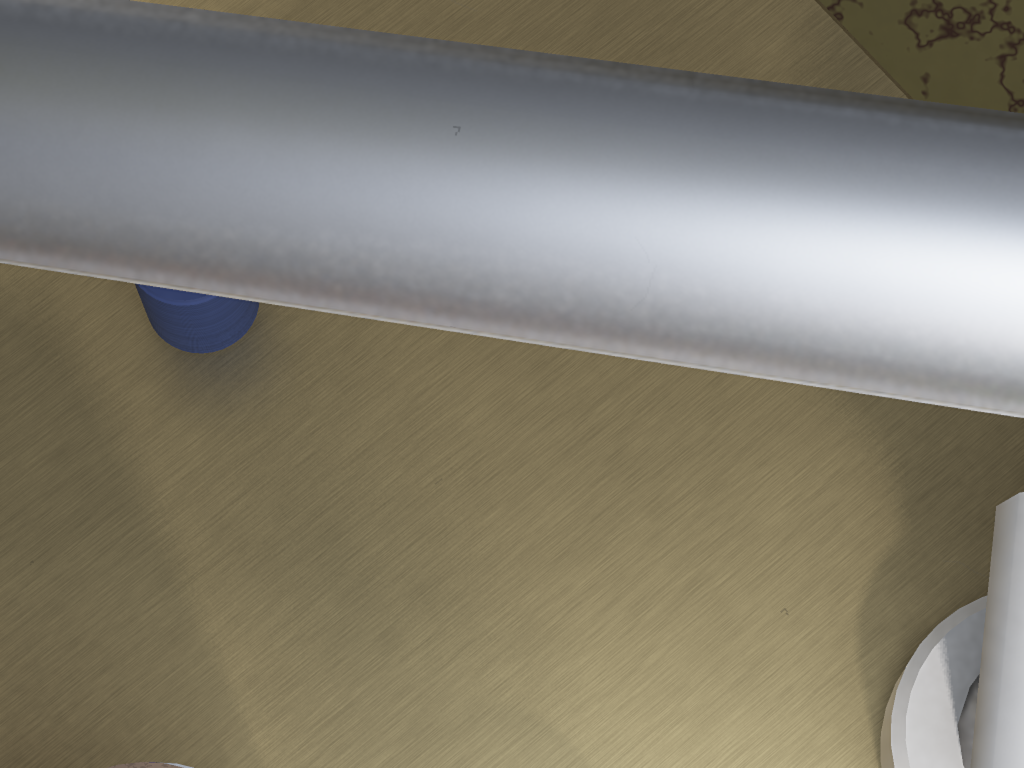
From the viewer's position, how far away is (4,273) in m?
0.938

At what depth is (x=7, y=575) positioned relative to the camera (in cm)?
90.6

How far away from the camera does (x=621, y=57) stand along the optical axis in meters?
0.960

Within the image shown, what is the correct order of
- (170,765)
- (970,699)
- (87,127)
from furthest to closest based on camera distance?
(970,699), (170,765), (87,127)

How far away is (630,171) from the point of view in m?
0.513

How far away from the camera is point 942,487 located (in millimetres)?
913

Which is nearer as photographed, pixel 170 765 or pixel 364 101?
pixel 364 101

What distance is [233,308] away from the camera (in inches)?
35.51

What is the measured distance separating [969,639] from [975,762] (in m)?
0.122

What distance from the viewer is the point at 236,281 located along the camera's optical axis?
54.6 cm

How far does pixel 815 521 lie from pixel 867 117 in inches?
16.10

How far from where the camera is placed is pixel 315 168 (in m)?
0.526

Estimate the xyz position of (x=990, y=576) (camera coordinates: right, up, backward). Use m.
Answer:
(0.130, -0.052, -0.761)

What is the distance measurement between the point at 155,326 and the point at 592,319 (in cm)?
41.7

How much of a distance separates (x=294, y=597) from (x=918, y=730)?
203mm

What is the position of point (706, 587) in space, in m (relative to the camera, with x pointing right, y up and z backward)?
(0.063, -0.065, -0.904)

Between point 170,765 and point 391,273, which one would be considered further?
point 170,765

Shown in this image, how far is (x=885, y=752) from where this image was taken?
870mm

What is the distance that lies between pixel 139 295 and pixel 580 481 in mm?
155

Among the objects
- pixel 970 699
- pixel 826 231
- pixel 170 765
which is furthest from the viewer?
pixel 970 699

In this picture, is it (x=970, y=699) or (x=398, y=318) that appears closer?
(x=398, y=318)

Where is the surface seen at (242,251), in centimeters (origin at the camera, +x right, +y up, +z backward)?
(-5.1, 2.5, -53.7)

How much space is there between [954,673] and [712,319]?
0.371 m
